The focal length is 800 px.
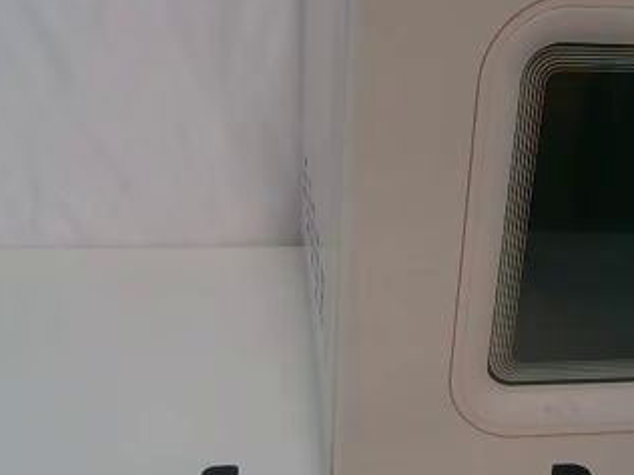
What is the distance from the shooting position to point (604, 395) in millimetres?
290

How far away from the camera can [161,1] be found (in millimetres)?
504

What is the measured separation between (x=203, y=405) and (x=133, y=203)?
0.20 metres

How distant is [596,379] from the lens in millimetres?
290

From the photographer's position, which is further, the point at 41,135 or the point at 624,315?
the point at 41,135

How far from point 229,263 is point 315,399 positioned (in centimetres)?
15.9

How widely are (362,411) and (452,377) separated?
0.03m

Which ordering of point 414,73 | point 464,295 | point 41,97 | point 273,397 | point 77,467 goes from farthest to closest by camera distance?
point 41,97 > point 273,397 > point 77,467 > point 464,295 > point 414,73

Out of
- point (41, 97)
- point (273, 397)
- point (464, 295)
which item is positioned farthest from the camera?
point (41, 97)

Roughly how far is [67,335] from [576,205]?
1.052 ft

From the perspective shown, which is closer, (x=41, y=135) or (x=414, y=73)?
(x=414, y=73)

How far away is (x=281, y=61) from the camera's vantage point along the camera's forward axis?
1.725ft

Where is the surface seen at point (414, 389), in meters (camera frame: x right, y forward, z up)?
(0.034, 0.281, -0.054)

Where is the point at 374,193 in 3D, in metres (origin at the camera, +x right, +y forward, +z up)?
(0.018, 0.246, 0.014)

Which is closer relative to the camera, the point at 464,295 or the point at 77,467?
the point at 464,295

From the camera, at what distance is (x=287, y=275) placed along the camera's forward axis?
544 mm

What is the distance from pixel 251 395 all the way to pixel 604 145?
0.25m

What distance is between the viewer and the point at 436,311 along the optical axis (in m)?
0.27

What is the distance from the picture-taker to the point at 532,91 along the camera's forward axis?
238 millimetres

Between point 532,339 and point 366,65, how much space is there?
117 millimetres

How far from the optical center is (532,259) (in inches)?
10.45

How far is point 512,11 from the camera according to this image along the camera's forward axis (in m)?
0.22

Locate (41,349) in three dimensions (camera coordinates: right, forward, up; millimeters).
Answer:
(-156, 457, -63)
